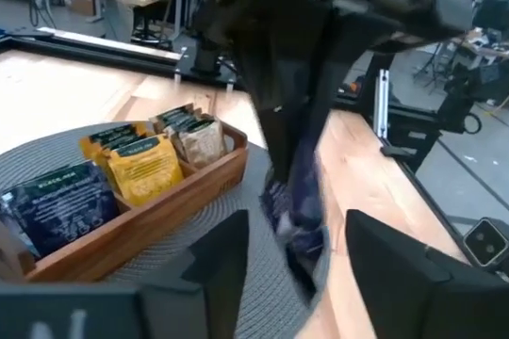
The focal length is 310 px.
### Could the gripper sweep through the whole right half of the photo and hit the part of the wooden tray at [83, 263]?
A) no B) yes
A

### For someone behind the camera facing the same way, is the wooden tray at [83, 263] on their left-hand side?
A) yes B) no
A

